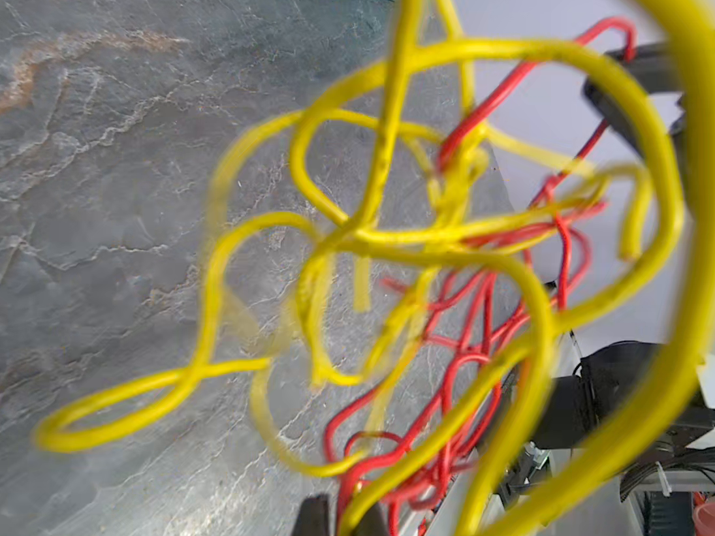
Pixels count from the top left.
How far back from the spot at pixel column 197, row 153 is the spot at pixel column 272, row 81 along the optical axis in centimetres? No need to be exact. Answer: 7cm.
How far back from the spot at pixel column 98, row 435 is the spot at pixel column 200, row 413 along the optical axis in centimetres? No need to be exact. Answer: 4cm.
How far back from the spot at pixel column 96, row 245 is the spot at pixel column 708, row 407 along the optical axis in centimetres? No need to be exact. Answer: 18cm.
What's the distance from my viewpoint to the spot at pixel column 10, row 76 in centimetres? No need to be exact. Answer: 17cm.
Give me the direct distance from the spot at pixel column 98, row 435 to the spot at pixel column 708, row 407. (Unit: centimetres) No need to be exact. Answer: 42cm.
